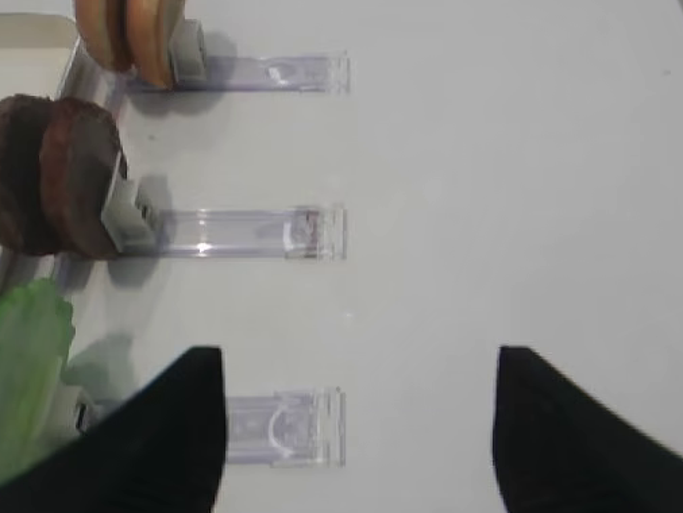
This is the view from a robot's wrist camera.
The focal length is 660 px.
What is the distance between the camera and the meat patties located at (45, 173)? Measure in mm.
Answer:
~339 mm
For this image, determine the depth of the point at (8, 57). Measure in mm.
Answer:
~522 mm
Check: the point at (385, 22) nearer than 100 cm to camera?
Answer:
yes
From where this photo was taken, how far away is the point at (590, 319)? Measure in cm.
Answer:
~38.1 cm
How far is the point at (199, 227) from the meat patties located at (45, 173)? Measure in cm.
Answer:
~10.8 cm
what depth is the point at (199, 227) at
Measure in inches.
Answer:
~16.8 in
